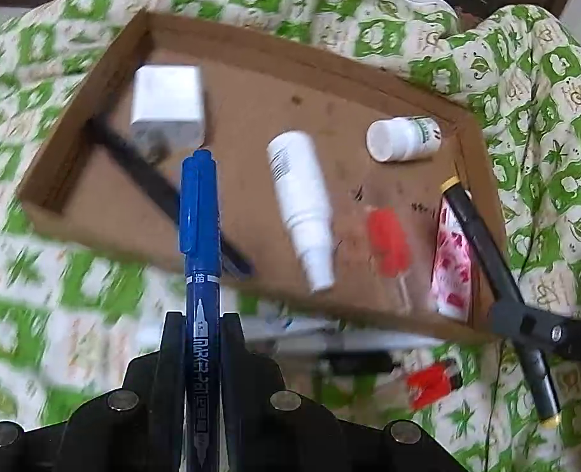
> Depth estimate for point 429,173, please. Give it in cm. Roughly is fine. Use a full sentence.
The distance from the camera to point 429,173 comes out to 31 cm.
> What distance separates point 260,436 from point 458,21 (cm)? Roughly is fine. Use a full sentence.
Taking depth into account, point 260,436 and point 458,21 are 39 cm apart.
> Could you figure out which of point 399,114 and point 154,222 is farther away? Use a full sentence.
As for point 399,114 and point 154,222, the farther away is point 399,114.
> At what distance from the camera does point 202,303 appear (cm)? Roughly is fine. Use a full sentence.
By my estimate, point 202,303 is 11 cm from the camera.
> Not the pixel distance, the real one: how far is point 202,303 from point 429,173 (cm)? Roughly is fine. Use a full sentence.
The distance of point 202,303 from point 429,173 is about 25 cm.
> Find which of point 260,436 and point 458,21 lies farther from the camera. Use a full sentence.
Checking point 260,436 against point 458,21, the farther from the camera turns out to be point 458,21.
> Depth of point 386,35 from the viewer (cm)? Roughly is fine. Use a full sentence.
In this image, the depth of point 386,35 is roughly 29 cm.
